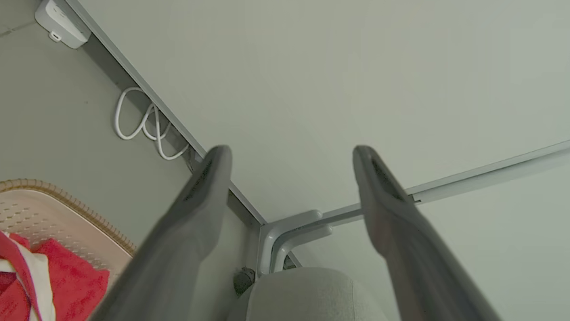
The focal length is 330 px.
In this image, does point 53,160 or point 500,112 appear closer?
point 53,160

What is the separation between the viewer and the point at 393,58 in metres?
0.620

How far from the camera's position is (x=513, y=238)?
0.943 meters

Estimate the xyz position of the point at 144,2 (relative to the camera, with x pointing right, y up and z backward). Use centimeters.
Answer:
(-25.6, 28.7, -58.6)

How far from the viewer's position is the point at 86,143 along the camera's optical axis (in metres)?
0.627

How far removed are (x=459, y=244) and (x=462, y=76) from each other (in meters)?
0.570

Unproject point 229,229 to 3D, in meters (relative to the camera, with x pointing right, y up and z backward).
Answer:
(-0.153, -0.191, -0.949)

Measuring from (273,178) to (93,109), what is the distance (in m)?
0.427

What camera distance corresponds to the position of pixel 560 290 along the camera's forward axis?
3.578ft

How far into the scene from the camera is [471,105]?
675mm

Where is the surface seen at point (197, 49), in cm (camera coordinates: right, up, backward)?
(-17.2, 21.8, -64.1)

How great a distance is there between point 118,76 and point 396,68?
1.990 ft

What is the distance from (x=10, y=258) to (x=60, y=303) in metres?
0.093

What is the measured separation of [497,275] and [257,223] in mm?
806

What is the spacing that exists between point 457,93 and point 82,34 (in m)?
0.768

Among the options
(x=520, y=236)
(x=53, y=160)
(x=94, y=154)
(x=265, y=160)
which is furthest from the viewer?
(x=520, y=236)

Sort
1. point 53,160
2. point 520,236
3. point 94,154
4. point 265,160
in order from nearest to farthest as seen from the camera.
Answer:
point 53,160 → point 94,154 → point 265,160 → point 520,236

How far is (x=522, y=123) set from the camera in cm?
69.4

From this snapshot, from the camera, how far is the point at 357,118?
28.36 inches

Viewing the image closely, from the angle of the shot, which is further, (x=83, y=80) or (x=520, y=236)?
(x=520, y=236)

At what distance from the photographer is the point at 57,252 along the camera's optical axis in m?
0.434

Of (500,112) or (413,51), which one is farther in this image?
(500,112)

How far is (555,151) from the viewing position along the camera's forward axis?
0.736 meters
